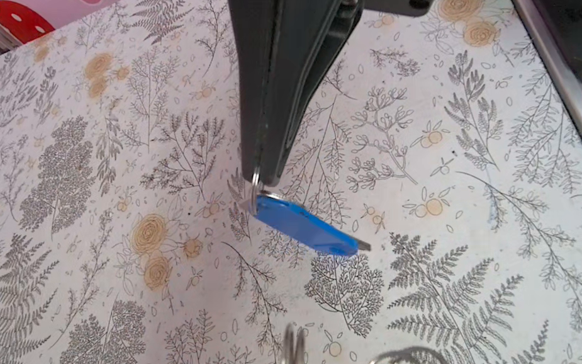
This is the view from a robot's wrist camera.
<question>Tell me the distance from the viewpoint to point (403, 212).</question>
<answer>Close to 0.325 metres.</answer>
<question>Find out if point (426, 342) is farther than 0.6 metres from the camera
(yes/no)</question>
<answer>No.</answer>
<question>Depth estimate for point (251, 50), please.</question>
<answer>About 0.121 metres from the camera.</answer>
<question>Distance from point (426, 342) to point (336, 197)?</question>
<answer>They're about 0.125 metres apart.</answer>
<question>Is the gap between the camera and point (31, 104) smaller than 0.4 metres? (yes/no)</question>
<answer>No.</answer>
<question>Along the viewing direction, how far away is point (336, 197)?</question>
<answer>Depth: 0.352 metres.</answer>
<question>Point (31, 104) from point (320, 359), distance?</question>
<answer>roughly 0.531 metres</answer>
<question>For point (320, 359) and point (47, 287), which is farther from the camera?</question>
<answer>I'd go with point (47, 287).</answer>
